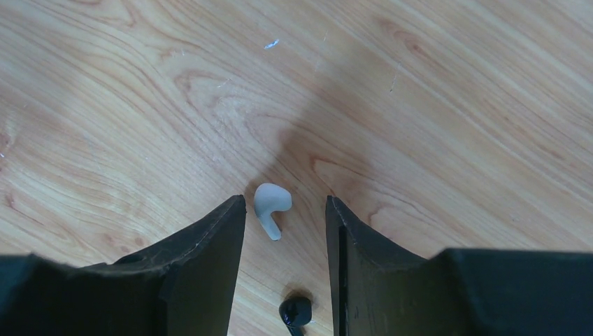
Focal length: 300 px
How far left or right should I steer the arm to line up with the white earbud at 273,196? left by 4 mm
